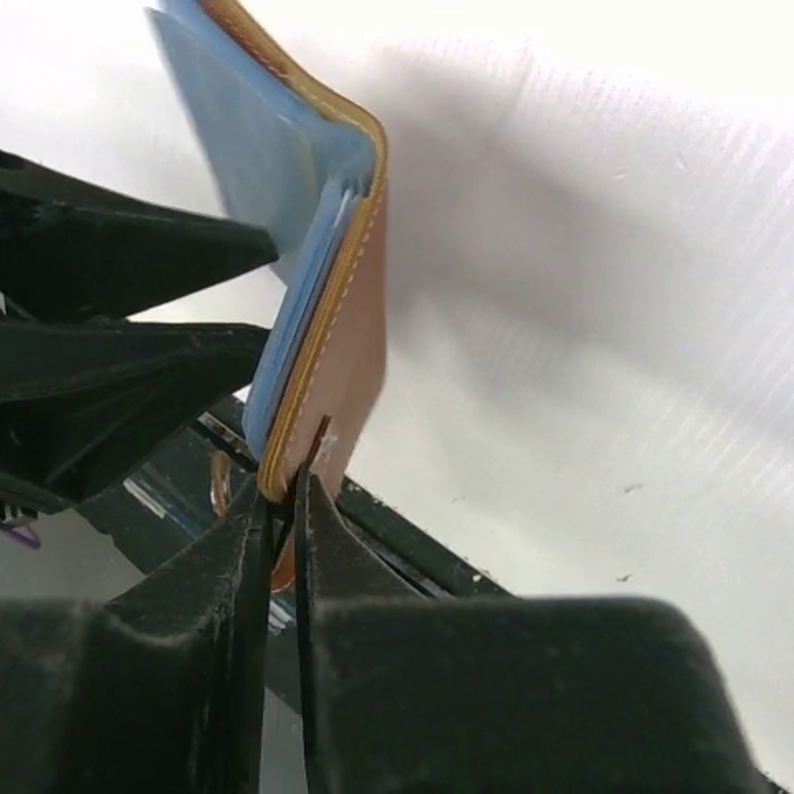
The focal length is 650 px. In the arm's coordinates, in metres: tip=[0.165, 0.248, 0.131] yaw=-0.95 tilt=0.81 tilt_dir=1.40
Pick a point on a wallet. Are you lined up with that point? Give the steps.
Wallet: pixel (295, 153)
Where the gripper would land if lowered straight down: (484, 368)
Gap right in the picture ≈ -0.008 m
Gap up in the picture ≈ 0.072 m
Picture right, in the arm's axes = (cos(yaw), sin(yaw)) = (cos(-0.95), sin(-0.95)) = (0.582, -0.813)
Picture up, in the arm's axes = (-sin(yaw), cos(yaw)) = (0.813, 0.582)
Move = gap right × picture right + gap up × picture up = -0.008 × (0.582, -0.813) + 0.072 × (0.813, 0.582) = (0.054, 0.048) m
New position = tip + move = (0.165, 0.248) + (0.054, 0.048) = (0.219, 0.296) m
Distance to move = √(0.054² + 0.048²) = 0.072 m
Lined up (within 0.02 m)? 0.072 ≥ 0.02, so no
